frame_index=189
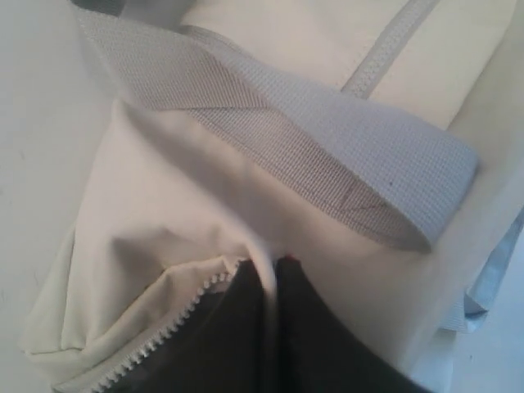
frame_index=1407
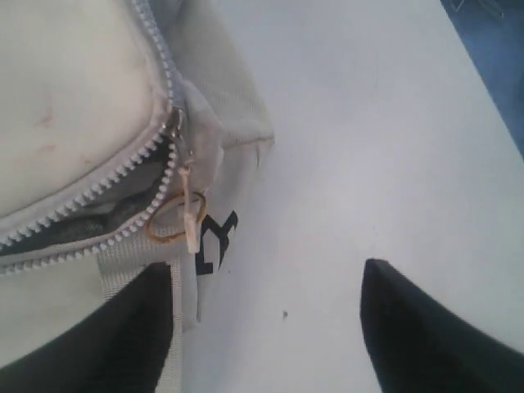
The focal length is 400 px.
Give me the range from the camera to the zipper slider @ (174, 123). ~15.4cm
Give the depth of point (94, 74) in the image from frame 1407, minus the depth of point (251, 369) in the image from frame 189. 8.3cm
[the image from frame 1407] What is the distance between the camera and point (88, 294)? ~21.6cm
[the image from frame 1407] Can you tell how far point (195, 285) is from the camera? ~23.2cm
